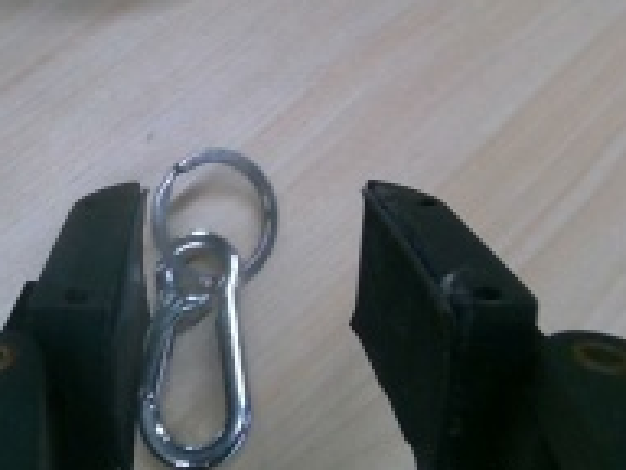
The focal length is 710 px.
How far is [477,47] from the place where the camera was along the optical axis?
0.628 feet

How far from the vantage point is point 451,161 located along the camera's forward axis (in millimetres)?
180

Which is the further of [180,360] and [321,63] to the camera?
[321,63]

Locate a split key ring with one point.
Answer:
[197, 328]

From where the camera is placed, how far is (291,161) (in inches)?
6.59

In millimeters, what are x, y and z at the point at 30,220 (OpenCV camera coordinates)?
(-61, -3, 145)

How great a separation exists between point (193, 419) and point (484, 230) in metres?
0.082

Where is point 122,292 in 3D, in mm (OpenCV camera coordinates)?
(-21, 6, 78)

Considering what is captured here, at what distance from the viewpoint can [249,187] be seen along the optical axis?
0.163 metres

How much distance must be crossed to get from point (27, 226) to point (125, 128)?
3.2cm

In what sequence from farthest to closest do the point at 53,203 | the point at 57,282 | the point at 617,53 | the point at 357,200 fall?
the point at 617,53, the point at 357,200, the point at 53,203, the point at 57,282

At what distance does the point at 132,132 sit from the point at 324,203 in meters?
0.048

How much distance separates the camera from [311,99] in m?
0.173

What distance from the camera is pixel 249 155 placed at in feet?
0.540

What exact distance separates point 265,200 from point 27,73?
0.063 meters

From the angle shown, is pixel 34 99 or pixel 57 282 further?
pixel 34 99

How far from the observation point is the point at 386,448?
6.17 inches

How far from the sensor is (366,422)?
0.157m
